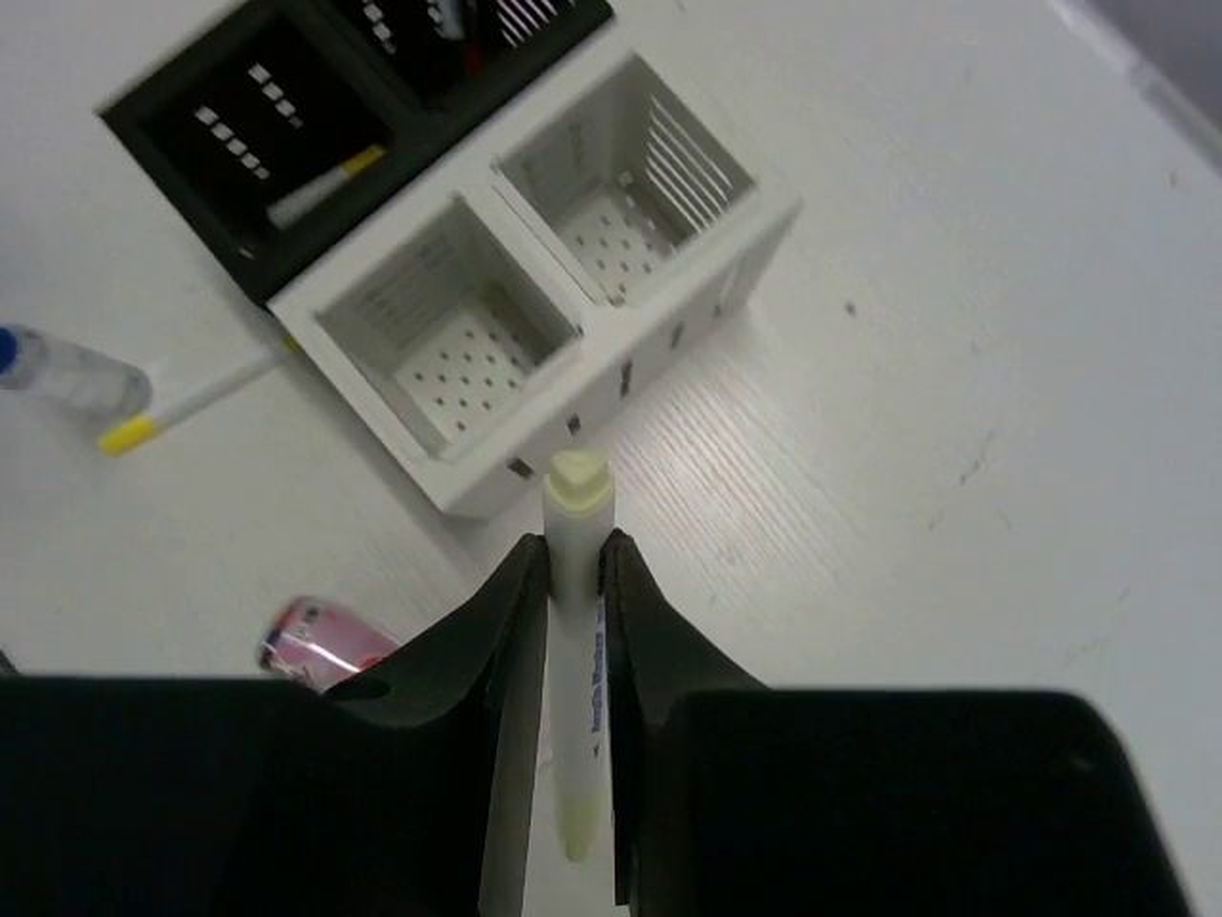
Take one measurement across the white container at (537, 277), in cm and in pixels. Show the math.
True span: about 18.2 cm
Edge pixels: (366, 423), (720, 122)
Span in pixels = sqrt((720 - 366)^2 + (423 - 122)^2) = 465 px
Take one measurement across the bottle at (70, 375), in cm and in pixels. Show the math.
True span: about 3.0 cm
Edge pixels: (62, 404), (80, 346)
Span in pixels = sqrt((80 - 62)^2 + (404 - 346)^2) = 61 px
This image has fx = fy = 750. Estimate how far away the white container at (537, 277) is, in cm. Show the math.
Distance = focal length * true span / span in pixels = 750 * 18.2 / 465 = 29.4 cm
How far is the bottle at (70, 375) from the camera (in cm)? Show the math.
Distance = focal length * true span / span in pixels = 750 * 3.0 / 61 = 36.9 cm
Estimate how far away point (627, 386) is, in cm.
35.6
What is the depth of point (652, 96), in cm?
31.2
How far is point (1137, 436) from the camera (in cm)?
41.4
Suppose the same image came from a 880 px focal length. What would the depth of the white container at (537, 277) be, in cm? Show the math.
Distance = focal length * true span / span in pixels = 880 * 18.2 / 465 = 34.4 cm
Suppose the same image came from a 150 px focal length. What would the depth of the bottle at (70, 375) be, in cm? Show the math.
Distance = focal length * true span / span in pixels = 150 * 3.0 / 61 = 7.4 cm
